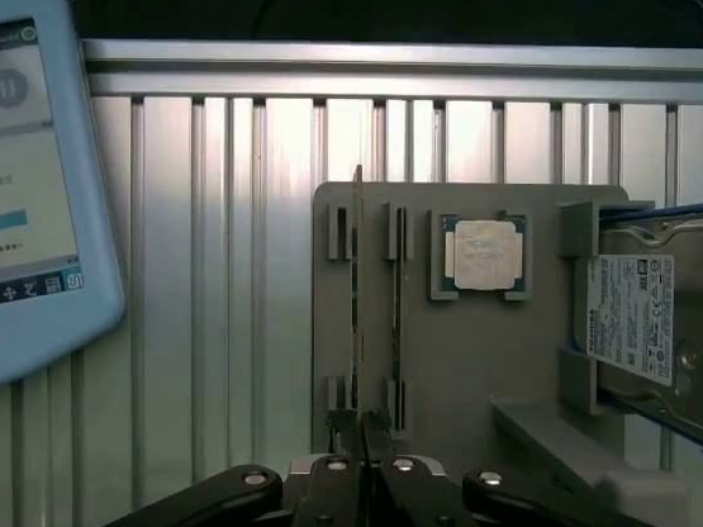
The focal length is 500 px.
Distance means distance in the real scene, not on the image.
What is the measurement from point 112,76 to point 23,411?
0.750 ft

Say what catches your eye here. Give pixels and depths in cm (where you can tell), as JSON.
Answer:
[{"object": "square silver processor chip", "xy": [485, 255], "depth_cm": 31.5}, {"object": "ram", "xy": [359, 280]}, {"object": "blue teach pendant", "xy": [1, 191], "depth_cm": 28.4}, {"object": "hard drive", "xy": [660, 318], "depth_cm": 24.4}]

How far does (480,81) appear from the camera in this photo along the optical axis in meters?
0.34

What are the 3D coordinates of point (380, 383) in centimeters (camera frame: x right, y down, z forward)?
(1.9, 7.7, 32.3)

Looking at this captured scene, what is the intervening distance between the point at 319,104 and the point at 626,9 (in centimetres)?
120.9

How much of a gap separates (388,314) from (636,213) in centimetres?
15.3

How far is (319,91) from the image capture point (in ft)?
1.08

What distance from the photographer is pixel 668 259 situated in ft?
0.79

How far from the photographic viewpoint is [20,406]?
318 mm

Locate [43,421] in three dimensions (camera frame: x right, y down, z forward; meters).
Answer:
(-0.203, 0.104, 0.317)

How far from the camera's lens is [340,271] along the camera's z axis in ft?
1.06

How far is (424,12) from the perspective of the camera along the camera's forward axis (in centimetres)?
115.6

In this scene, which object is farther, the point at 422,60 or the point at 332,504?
the point at 422,60

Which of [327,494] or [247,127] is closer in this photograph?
[327,494]

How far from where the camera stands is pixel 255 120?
331 millimetres

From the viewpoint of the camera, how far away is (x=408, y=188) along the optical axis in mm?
326

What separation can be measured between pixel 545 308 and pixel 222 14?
108.9cm

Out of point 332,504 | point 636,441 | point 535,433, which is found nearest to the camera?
point 332,504
